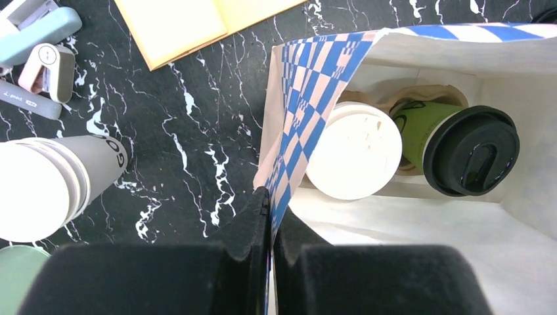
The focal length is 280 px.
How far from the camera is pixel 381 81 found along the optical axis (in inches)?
13.08

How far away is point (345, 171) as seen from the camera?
25.2 centimetres

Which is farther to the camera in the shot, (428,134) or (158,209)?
(158,209)

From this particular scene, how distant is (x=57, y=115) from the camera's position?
35.7 centimetres

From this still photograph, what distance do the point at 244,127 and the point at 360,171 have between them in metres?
0.175

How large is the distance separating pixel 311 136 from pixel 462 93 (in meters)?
0.294

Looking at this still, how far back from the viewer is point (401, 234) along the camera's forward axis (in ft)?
0.912

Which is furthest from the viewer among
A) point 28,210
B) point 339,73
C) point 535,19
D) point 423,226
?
point 535,19

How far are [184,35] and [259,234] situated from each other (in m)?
0.319

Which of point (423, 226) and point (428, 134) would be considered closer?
point (428, 134)

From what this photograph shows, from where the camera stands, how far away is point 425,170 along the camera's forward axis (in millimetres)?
268

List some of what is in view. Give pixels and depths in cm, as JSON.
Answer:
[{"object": "black marble table", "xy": [197, 131], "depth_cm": 37.1}, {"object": "yellow envelope", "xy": [191, 23], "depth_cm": 33.2}, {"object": "paper bag", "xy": [394, 220], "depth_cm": 29.8}, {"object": "green coffee cup", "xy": [420, 127], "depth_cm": 28.2}, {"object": "white lid", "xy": [354, 151], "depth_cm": 24.5}]

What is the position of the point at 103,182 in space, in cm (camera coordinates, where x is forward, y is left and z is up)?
(30.6, 18.4, -2.4)

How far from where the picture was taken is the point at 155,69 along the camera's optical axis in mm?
352

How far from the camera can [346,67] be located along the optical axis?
0.285 feet

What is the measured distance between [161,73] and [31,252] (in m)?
0.318

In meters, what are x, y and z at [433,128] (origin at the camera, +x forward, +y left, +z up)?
(0.262, -0.149, 0.029)

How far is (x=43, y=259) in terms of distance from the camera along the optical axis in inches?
15.65
